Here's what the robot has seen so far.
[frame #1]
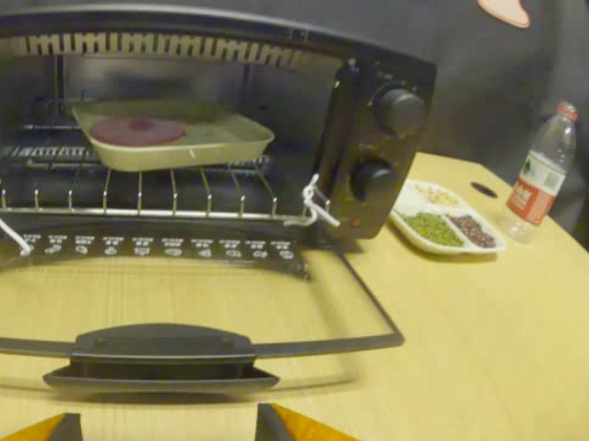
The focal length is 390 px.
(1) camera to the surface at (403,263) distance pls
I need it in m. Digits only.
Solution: 0.380
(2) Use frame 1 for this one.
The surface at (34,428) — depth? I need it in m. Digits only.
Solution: 0.094
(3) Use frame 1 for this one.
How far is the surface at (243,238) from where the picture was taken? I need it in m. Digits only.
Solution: 0.318
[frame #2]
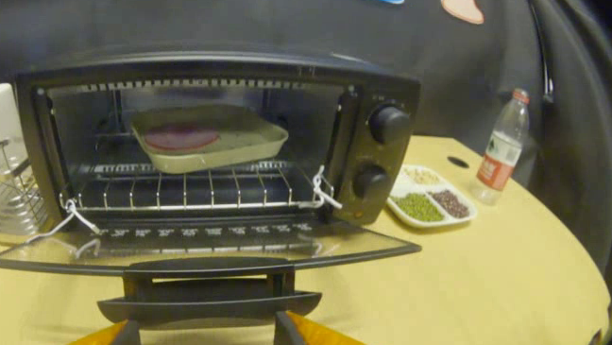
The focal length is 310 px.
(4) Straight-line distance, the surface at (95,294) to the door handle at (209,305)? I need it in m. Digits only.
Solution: 0.165
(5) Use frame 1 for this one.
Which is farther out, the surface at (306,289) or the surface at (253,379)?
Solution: surface at (306,289)
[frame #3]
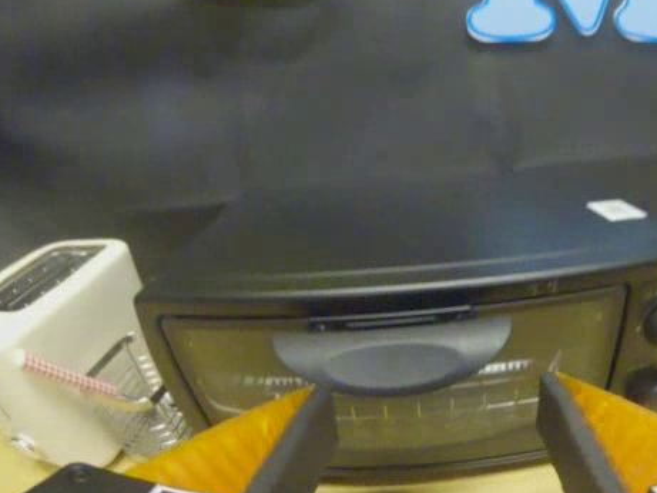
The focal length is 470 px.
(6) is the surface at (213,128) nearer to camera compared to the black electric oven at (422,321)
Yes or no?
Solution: No
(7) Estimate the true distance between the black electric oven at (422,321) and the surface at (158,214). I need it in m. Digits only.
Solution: 0.479
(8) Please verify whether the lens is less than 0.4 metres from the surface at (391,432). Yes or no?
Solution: Yes
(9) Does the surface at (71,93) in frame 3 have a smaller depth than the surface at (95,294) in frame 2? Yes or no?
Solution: No
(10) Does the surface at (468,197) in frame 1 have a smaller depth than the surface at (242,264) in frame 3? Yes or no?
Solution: No
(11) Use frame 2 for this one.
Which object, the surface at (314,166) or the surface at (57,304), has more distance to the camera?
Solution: surface at (314,166)
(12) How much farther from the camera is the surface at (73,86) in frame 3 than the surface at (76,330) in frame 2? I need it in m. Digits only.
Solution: 0.380
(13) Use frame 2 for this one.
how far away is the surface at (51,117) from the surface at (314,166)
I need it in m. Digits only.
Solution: 0.262
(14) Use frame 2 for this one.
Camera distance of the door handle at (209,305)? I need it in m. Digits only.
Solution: 0.128
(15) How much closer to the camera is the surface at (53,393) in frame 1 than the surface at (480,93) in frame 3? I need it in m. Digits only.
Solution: 0.343
